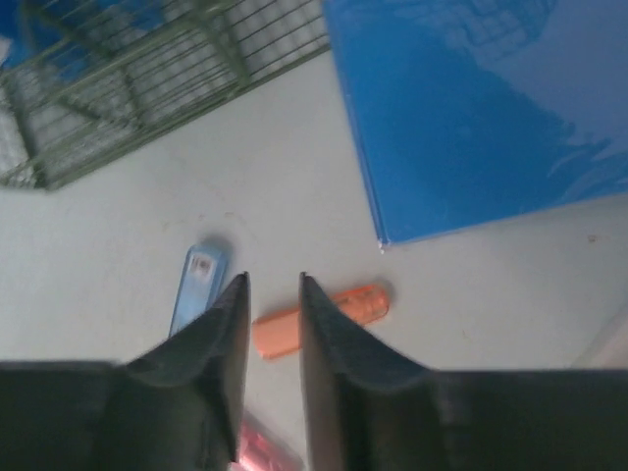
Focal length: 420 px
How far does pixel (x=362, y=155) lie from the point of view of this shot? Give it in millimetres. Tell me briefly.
Roughly 264 mm.
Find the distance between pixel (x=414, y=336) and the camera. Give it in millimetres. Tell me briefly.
Looks like 259 mm.
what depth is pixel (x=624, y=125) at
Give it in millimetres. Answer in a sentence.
The depth is 240 mm.
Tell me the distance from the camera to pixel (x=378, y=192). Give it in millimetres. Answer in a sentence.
I'd estimate 261 mm.
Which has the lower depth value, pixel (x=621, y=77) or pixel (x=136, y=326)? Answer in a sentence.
I'd say pixel (x=621, y=77).
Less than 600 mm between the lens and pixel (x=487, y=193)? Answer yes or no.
Yes.
